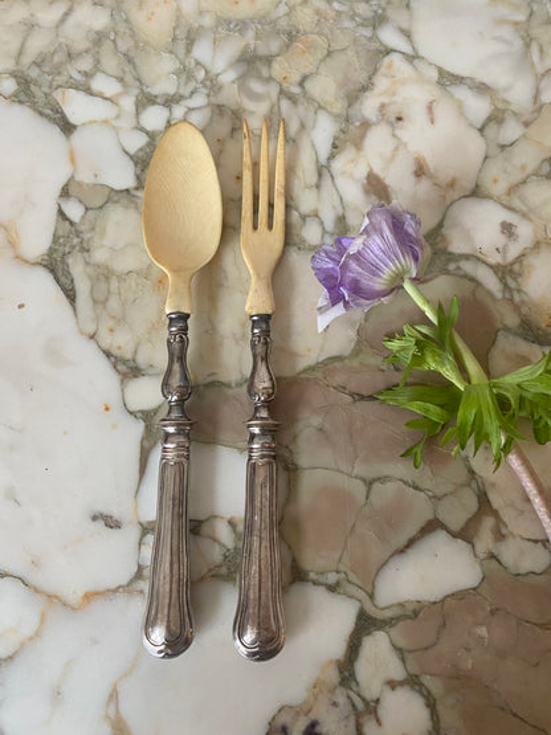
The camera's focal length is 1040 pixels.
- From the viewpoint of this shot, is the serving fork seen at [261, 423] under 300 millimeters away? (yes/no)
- no
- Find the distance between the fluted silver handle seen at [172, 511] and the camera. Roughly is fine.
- around 495 millimeters
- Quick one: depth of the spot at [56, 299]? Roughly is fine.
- around 541 millimeters
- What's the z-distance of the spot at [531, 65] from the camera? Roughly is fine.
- around 563 millimeters
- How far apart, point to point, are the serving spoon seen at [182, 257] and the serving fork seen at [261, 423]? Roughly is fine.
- around 97 millimeters
